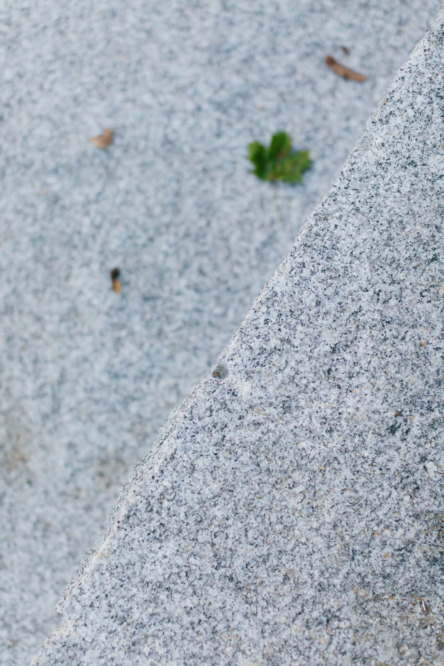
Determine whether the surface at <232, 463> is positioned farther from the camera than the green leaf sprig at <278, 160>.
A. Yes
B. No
B
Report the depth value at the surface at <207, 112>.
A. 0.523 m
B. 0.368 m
B
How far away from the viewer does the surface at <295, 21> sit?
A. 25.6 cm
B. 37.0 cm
B
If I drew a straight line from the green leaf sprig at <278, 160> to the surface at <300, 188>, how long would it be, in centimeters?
2.3 cm
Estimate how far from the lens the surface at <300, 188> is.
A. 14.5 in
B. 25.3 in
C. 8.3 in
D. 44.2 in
A
